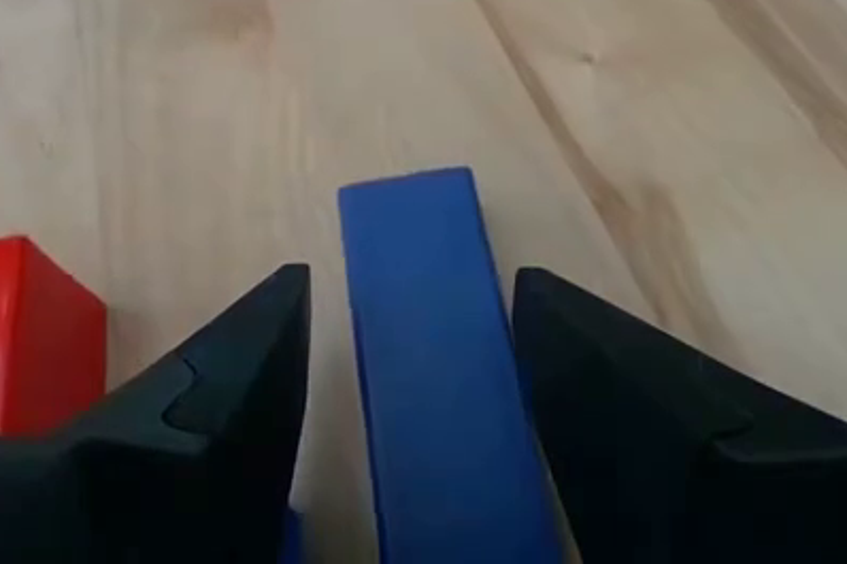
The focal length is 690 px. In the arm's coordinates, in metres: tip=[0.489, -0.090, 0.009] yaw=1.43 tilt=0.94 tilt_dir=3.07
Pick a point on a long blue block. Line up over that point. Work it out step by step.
Long blue block: pixel (435, 356)
Where the gripper would land: (413, 307)
Gap right in the image ≈ 0.003 m
Gap up in the image ≈ -0.009 m
Image right, in the arm's axes = (cos(yaw), sin(yaw)) = (cos(1.43), sin(1.43)) = (0.140, 0.990)
Image up, in the arm's axes = (-sin(yaw), cos(yaw)) = (-0.990, 0.140)
Move = gap right × image right + gap up × image up = 0.003 × (0.140, 0.990) + (-0.009) × (-0.990, 0.140) = (0.009, 0.002) m
Target = tip + move = (0.489, -0.090) + (0.009, 0.002) = (0.498, -0.088) m
Length of the move = √(0.009² + 0.002²) = 0.009 m
Already lined up (within 0.02 m)? 0.009 < 0.02, so yes
